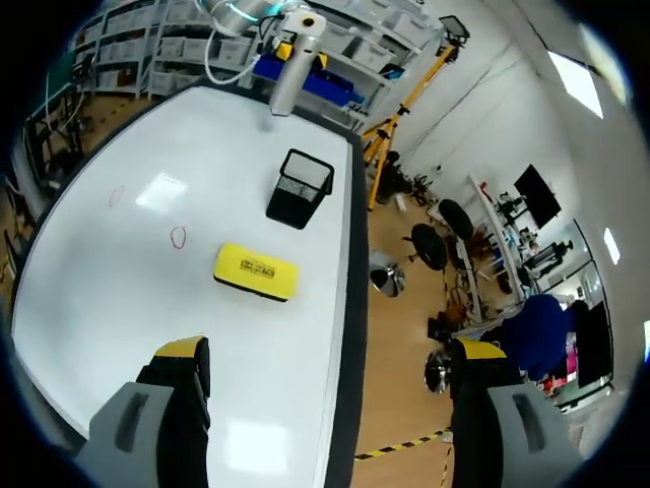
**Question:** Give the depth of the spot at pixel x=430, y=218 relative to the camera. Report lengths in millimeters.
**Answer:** 2439 mm

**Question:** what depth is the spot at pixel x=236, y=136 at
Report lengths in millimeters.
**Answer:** 410 mm

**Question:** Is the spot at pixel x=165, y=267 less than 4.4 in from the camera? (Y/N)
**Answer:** N

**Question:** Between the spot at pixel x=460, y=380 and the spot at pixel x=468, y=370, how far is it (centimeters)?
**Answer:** 0.8 cm

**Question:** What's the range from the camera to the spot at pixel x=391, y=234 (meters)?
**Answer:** 1.840 m

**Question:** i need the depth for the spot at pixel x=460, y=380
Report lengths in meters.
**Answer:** 0.070 m

